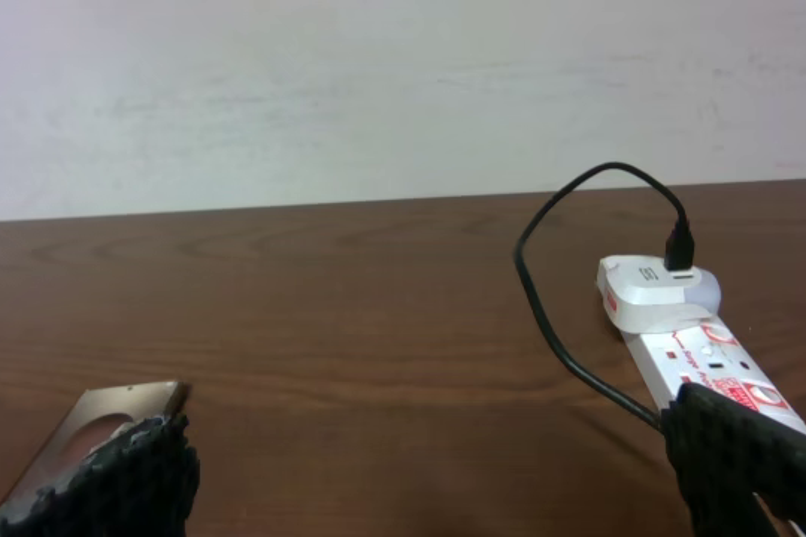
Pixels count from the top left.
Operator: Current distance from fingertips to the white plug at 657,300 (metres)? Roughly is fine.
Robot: 0.27 m
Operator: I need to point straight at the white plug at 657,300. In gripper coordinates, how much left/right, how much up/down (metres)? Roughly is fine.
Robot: 0.16 m to the right, then 0.08 m down
